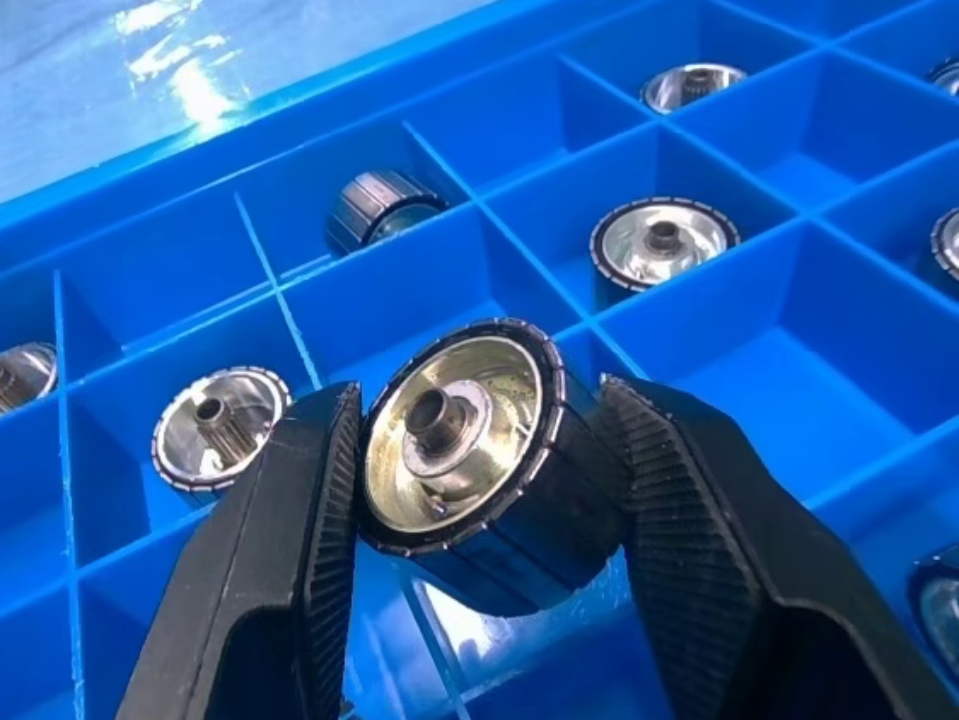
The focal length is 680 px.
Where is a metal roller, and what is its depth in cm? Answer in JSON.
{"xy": [490, 485], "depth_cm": 7.8}
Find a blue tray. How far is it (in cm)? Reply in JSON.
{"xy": [40, 613], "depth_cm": 12.9}
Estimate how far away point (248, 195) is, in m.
0.193
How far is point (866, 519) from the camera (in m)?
0.124
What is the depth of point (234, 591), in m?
0.061
